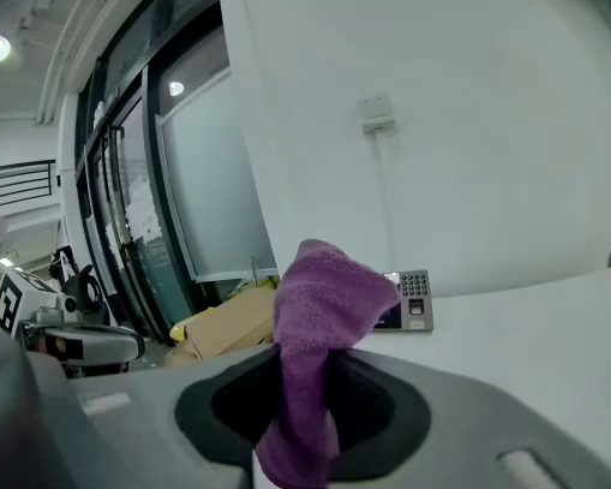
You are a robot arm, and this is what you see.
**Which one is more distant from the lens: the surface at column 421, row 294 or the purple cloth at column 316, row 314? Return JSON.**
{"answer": "surface at column 421, row 294"}

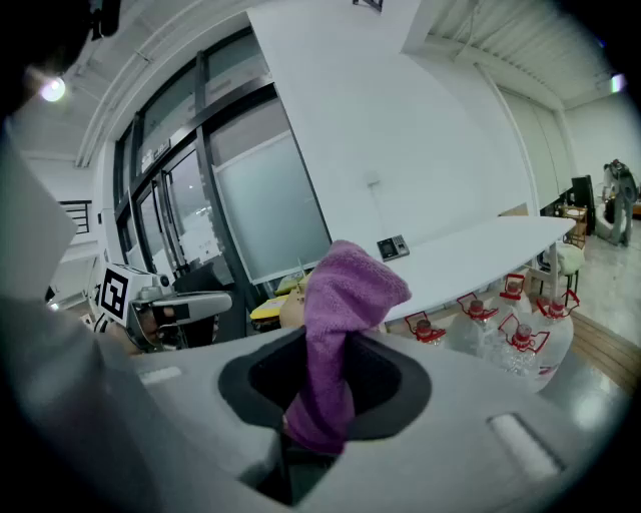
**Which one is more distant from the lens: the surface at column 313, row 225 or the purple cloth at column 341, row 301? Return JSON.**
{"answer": "surface at column 313, row 225"}

